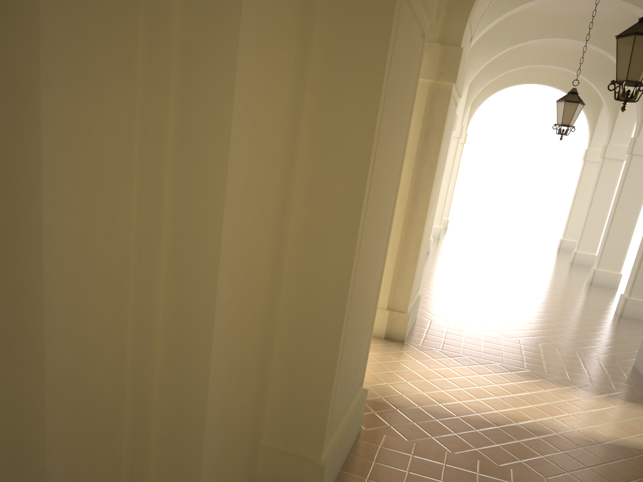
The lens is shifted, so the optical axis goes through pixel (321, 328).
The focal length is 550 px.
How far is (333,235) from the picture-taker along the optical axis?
11.5 ft

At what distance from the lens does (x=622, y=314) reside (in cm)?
1209

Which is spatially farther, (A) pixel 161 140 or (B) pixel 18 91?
(A) pixel 161 140

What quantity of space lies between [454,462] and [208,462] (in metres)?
2.73

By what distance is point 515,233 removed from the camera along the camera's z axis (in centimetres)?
2637

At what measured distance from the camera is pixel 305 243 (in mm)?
3563

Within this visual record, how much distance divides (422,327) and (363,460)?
15.0 feet

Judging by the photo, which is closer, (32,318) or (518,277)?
(32,318)

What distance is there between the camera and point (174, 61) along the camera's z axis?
2463 mm

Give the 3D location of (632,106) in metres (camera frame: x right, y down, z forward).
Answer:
(9.77, -6.98, 17.27)

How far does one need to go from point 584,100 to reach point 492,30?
8.48 metres

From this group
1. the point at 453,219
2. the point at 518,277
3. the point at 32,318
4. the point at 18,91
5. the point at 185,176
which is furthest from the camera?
the point at 453,219

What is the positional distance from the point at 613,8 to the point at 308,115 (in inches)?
524

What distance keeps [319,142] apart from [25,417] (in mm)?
2225

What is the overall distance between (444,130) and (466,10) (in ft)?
4.65

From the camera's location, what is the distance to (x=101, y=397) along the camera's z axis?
2.56m

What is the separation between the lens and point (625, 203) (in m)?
14.9

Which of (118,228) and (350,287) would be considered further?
(350,287)

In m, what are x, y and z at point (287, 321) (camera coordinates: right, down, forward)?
(-0.23, -0.05, 3.74)

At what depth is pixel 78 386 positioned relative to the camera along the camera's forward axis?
2382 mm

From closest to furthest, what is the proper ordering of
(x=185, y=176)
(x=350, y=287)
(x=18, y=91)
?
(x=18, y=91) → (x=185, y=176) → (x=350, y=287)

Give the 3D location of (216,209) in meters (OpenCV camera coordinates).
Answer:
(-0.49, -0.56, 2.60)

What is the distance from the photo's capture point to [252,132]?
2695 millimetres
